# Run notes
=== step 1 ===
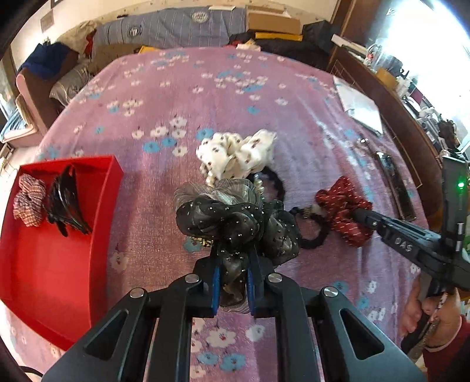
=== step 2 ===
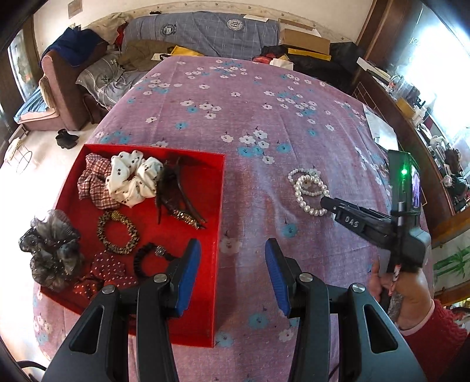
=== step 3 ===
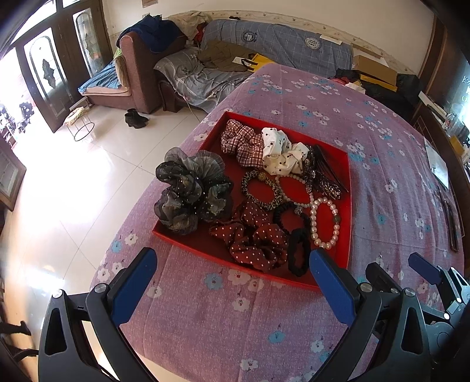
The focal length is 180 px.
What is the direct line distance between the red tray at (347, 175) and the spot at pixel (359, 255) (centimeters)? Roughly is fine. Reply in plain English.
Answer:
Around 13 centimetres, point to point.
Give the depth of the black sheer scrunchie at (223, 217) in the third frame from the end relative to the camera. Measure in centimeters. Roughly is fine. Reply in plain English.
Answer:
I'd estimate 10 centimetres.
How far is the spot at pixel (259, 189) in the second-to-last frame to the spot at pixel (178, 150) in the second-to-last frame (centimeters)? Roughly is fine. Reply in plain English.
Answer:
About 13 centimetres apart.
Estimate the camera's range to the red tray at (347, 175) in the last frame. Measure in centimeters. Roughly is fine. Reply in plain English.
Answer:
Roughly 25 centimetres.
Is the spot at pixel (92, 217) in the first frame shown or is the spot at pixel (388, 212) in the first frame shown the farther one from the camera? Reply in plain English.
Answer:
The spot at pixel (388, 212) in the first frame shown sits farther back.
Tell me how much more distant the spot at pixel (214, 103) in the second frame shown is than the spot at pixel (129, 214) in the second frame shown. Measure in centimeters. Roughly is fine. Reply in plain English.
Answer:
Roughly 14 centimetres farther from the camera.
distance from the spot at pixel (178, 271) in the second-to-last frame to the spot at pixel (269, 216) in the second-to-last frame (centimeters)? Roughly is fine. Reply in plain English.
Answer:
Estimated: 18 centimetres.
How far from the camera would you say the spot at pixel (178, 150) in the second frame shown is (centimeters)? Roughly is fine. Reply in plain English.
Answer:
23 centimetres, roughly.
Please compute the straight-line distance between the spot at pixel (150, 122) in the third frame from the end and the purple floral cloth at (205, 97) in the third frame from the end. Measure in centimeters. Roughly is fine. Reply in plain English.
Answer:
My estimate is 11 centimetres.
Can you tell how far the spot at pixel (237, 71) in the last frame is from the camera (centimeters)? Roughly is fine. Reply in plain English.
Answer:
About 124 centimetres.
